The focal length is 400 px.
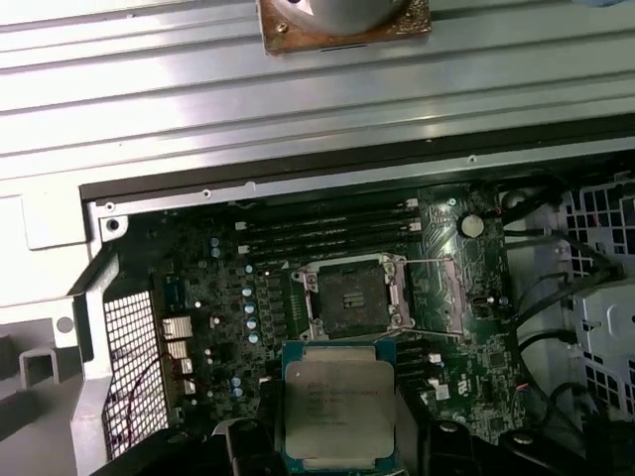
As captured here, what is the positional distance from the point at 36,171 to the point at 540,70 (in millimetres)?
490

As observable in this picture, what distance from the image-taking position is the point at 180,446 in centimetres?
9.8

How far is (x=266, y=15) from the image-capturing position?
36.1 centimetres

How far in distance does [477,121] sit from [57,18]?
16.17 inches

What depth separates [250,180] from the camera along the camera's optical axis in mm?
200

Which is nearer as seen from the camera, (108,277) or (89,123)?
(108,277)

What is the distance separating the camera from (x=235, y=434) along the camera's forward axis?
0.10 metres

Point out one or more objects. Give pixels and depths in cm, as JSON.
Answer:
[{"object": "cpu", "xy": [337, 407], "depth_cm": 15.1}, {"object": "open black socket", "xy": [354, 297], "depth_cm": 34.9}]

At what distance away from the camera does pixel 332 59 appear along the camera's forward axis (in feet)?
1.22

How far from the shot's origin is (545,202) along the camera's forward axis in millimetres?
363

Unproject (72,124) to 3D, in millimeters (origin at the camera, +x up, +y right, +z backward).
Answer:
(111, -229, -368)

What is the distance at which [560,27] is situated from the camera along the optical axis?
37.5 cm

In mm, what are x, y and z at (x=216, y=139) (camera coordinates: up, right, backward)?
(97, -93, -370)

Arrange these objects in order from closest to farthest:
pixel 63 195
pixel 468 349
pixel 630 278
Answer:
1. pixel 63 195
2. pixel 630 278
3. pixel 468 349

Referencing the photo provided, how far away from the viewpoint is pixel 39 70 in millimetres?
368

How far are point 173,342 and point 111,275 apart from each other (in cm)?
12.3

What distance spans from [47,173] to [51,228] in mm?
216
